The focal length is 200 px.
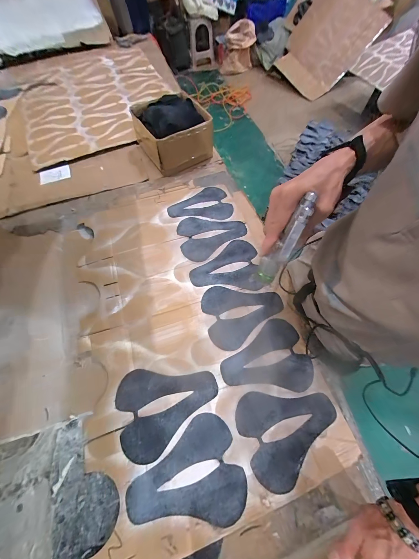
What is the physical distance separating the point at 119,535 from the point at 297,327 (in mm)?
599

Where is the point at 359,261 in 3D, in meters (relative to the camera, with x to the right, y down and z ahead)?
(0.240, -0.029, 0.326)

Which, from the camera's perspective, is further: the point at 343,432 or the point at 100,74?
the point at 100,74

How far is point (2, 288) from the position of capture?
0.523 metres

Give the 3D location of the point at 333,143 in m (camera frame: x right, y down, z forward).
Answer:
(1.193, -1.304, 1.962)

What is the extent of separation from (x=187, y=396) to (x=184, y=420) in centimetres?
5.1

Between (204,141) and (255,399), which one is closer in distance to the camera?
(255,399)

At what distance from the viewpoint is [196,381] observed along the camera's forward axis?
0.538 m

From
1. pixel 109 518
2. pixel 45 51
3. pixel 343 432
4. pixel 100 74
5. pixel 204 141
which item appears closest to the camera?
pixel 109 518

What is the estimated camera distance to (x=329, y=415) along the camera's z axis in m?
0.514

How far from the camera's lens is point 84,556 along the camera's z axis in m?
0.392

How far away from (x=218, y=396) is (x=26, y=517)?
1.468 feet

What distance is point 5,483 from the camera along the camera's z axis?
1.446ft

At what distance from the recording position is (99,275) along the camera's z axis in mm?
667

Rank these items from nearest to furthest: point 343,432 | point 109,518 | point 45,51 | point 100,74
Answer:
point 109,518 → point 343,432 → point 100,74 → point 45,51

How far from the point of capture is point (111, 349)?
1.850ft

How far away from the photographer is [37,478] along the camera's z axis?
1.446 ft

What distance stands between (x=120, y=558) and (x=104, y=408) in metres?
0.252

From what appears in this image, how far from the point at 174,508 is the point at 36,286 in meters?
0.634

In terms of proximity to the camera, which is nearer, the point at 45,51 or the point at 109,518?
the point at 109,518

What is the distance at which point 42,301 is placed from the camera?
57.2cm

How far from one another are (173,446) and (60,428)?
269mm

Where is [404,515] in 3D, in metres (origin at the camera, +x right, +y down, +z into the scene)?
(0.300, 0.363, 0.314)
